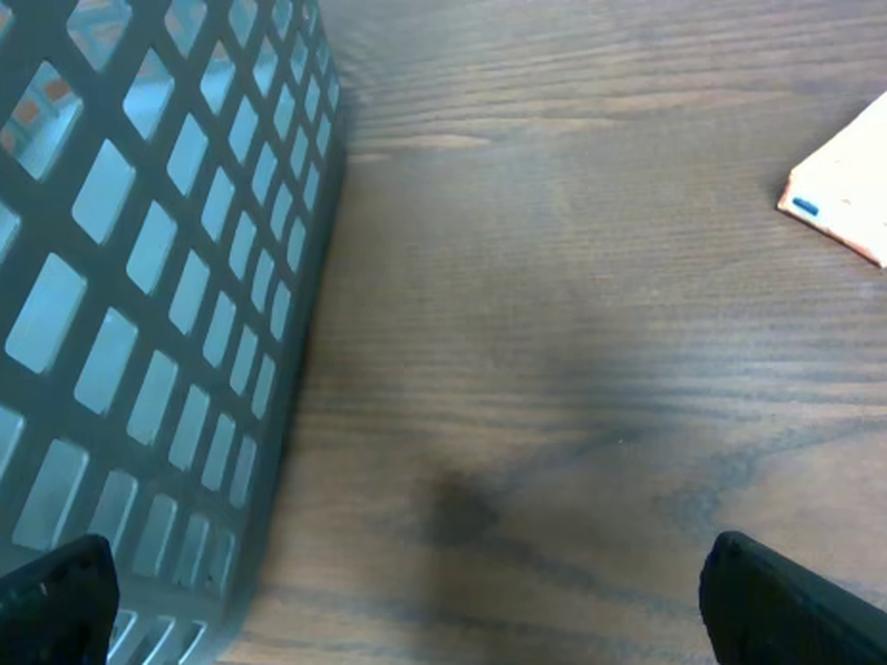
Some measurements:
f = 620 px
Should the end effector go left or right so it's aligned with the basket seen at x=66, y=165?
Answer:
Left
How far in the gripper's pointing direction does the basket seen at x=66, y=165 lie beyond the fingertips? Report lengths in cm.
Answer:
6.7 centimeters
